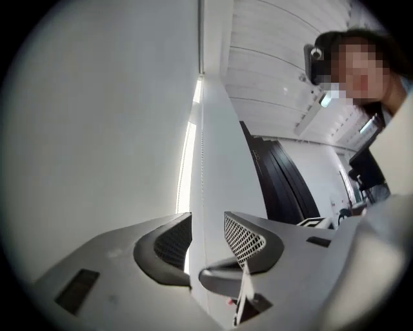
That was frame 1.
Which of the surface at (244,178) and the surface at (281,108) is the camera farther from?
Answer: the surface at (281,108)
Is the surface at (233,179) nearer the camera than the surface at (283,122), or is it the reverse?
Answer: the surface at (233,179)
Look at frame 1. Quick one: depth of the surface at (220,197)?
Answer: 24 cm
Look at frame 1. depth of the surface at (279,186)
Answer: 41 cm
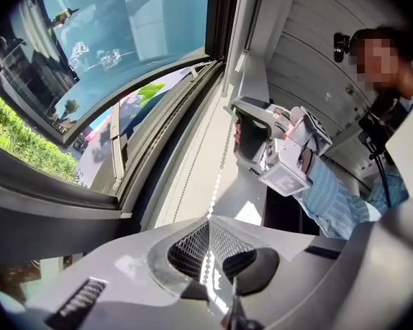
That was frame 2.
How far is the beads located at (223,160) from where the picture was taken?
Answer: 28 cm
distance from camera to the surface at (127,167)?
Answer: 20 cm
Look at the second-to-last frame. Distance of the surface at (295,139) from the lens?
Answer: 162 cm
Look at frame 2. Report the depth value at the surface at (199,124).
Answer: 32 cm
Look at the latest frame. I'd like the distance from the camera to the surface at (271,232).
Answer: 7 cm
